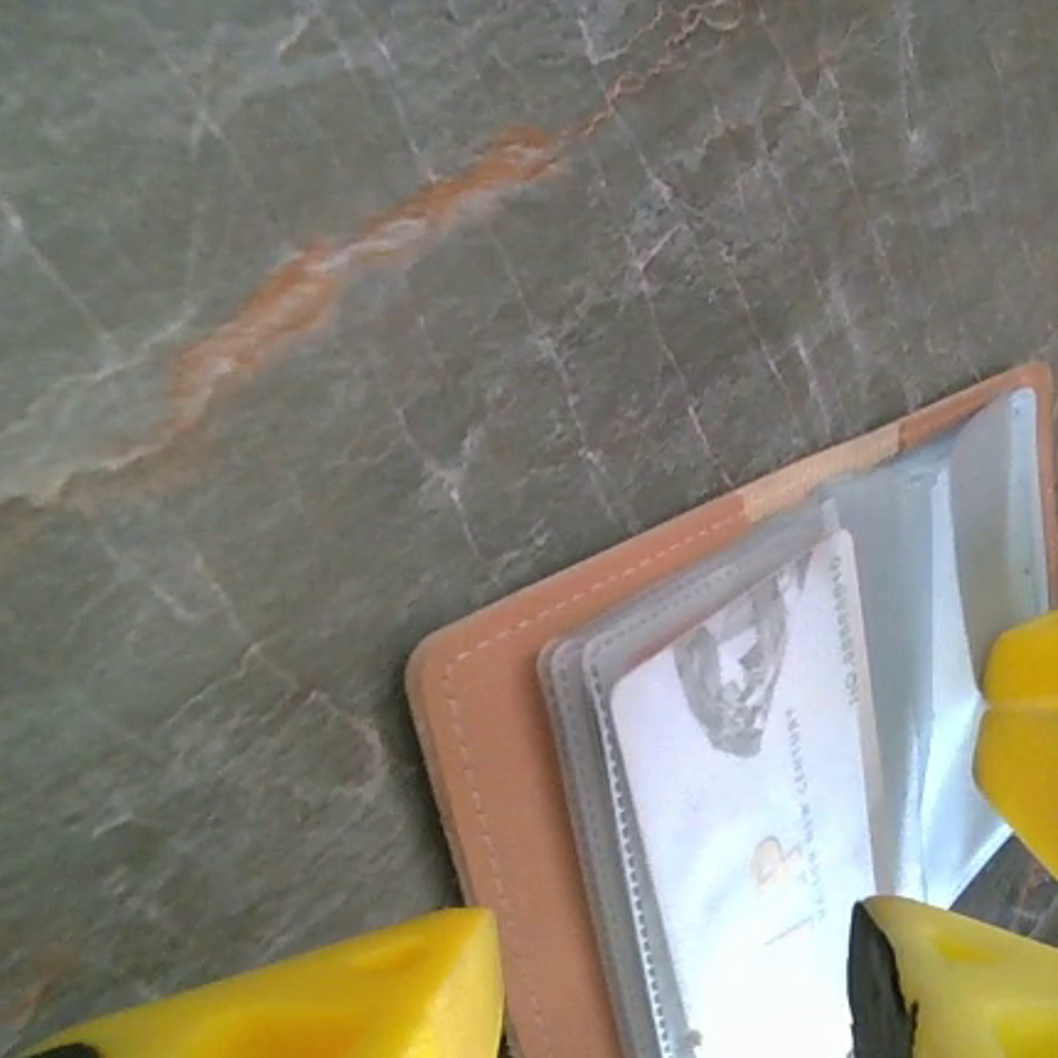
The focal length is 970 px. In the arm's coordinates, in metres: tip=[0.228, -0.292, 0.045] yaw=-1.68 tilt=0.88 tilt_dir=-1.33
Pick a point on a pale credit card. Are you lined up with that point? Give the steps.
Pale credit card: pixel (761, 840)
Going straight down, the gripper lands at: (491, 864)
Offset right in the picture ≈ 0.042 m
Offset up in the picture ≈ -0.009 m (measured parallel to the ground, though from here the point appears above the landing spot)
Picture right, in the arm's axes = (cos(yaw), sin(yaw)) = (cos(-1.68), sin(-1.68)) = (-0.109, -0.994)
Picture up, in the arm's axes = (-sin(yaw), cos(yaw)) = (0.994, -0.109)
Move = offset right * picture right + offset up * picture up = 0.042 * (-0.109, -0.994) + (-0.009) * (0.994, -0.109) = (-0.014, -0.041) m
New position = tip + move = (0.228, -0.292) + (-0.014, -0.041) = (0.214, -0.333) m
Distance to move = sqrt((-0.014)^2 + (-0.041)^2) = 0.043 m
Lined up (within 0.02 m)? 0.043 >= 0.02, so no
